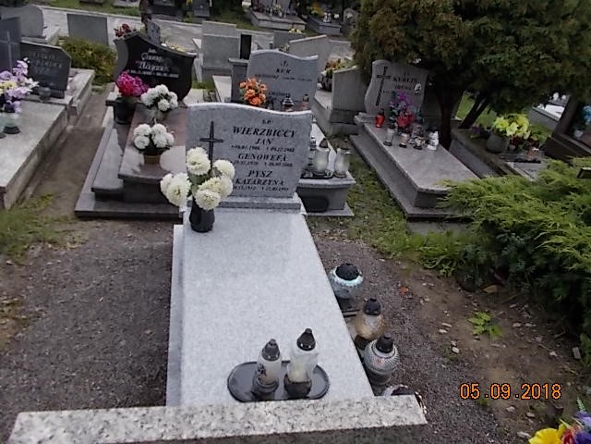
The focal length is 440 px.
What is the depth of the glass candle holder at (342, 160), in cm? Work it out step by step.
Edges: (344, 148), (339, 177)
Real span ≈ 23.7 cm
Span in the image = √((344 − 339)² + (177 − 148)²) = 29 px
Depth = focal length × real span / span in the image = 440 × 23.7 / 29 = 359.6 cm
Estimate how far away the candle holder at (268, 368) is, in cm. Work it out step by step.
Edges: (272, 338), (263, 397)
Real span ≈ 21.2 cm
Span in the image = √((272 − 263)² + (397 − 338)²) = 60 px
Depth = focal length × real span / span in the image = 440 × 21.2 / 60 = 155.5 cm
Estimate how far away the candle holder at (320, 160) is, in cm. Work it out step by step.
Edges: (324, 140), (318, 176)
Real span ≈ 26.5 cm
Span in the image = √((324 − 318)² + (176 − 140)²) = 36 px
Depth = focal length × real span / span in the image = 440 × 26.5 / 36 = 323.9 cm
